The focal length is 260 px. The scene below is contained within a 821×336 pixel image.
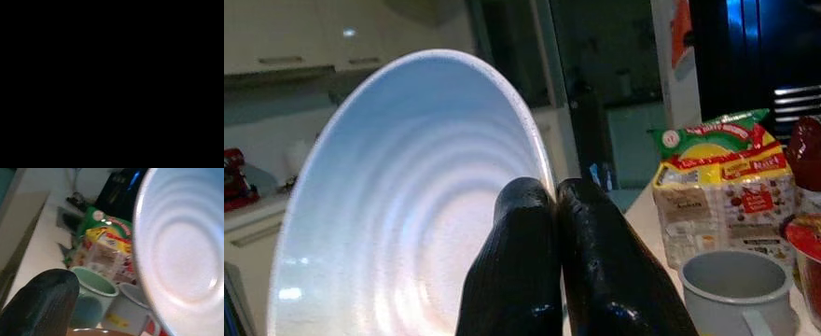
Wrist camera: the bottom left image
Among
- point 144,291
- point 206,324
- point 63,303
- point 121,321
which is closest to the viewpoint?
point 63,303

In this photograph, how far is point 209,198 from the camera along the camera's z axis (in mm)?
200

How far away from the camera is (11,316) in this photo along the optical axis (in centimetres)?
6.8

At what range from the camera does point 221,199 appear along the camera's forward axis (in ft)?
0.66

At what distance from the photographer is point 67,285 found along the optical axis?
0.09m

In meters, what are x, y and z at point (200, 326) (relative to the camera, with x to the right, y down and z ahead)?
(0.061, 0.051, 0.169)

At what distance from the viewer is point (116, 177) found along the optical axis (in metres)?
0.77

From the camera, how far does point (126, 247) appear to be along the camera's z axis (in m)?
0.58

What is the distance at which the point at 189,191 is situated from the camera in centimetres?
19.1

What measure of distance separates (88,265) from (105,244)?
0.06 m

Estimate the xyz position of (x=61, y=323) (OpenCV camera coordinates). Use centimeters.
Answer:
(-1.7, 2.4, 8.7)

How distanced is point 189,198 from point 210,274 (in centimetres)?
6.2

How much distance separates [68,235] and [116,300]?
1.631ft

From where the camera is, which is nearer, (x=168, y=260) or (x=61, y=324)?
(x=61, y=324)

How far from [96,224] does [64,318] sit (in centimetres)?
54.4

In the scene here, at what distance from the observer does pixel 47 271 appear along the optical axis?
9.5 cm

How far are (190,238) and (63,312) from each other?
140 millimetres

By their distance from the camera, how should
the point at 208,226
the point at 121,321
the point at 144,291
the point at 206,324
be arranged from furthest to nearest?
the point at 121,321, the point at 208,226, the point at 206,324, the point at 144,291

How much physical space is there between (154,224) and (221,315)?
0.267ft

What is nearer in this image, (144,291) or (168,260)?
(144,291)

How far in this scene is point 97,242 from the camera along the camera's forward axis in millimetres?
546

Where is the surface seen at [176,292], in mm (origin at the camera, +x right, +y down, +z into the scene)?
(47, 30, 182)

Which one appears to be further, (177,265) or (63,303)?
(177,265)
